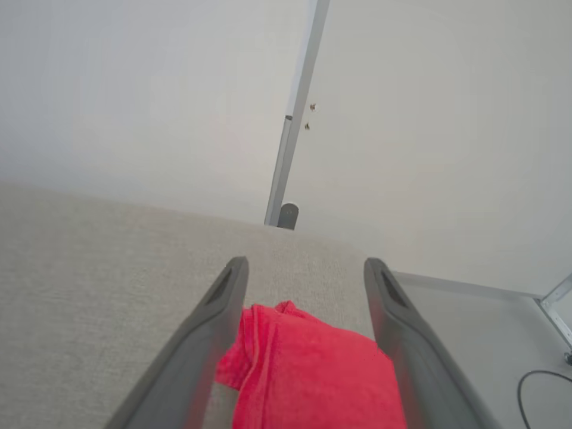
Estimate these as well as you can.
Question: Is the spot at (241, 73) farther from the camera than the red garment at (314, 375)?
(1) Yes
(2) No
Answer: (1) Yes

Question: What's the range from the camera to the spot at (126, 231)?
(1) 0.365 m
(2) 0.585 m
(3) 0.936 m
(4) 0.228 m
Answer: (1) 0.365 m

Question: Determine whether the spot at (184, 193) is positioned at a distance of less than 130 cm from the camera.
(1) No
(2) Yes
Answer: (2) Yes

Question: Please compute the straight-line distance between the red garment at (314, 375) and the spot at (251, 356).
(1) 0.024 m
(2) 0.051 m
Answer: (2) 0.051 m

